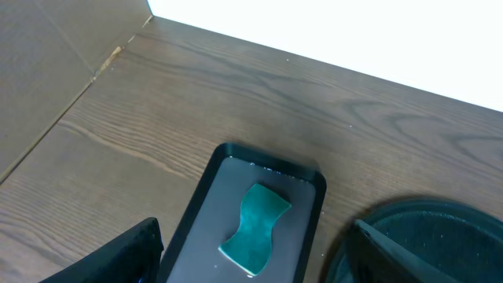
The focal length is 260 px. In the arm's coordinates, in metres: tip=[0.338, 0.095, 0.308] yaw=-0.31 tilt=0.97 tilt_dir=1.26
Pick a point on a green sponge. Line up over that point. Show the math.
Green sponge: pixel (251, 266)
Where the gripper would land: (250, 269)
Gap right in the picture: about 0.002 m
Gap up in the picture: about 0.005 m
Picture right, in the arm's axes = (cos(yaw), sin(yaw)) = (cos(-0.31), sin(-0.31)) = (0.952, -0.305)
Picture up, in the arm's axes = (-sin(yaw), cos(yaw)) = (0.305, 0.952)
Move = gap right * picture right + gap up * picture up = 0.002 * (0.952, -0.305) + 0.005 * (0.305, 0.952) = (0.003, 0.004) m
New position = tip + move = (0.338, 0.095) + (0.003, 0.004) = (0.341, 0.099) m
Distance to move = sqrt(0.003^2 + 0.004^2) = 0.005 m
Lined up to begin with (within 0.02 m)? 0.005 < 0.02, so yes
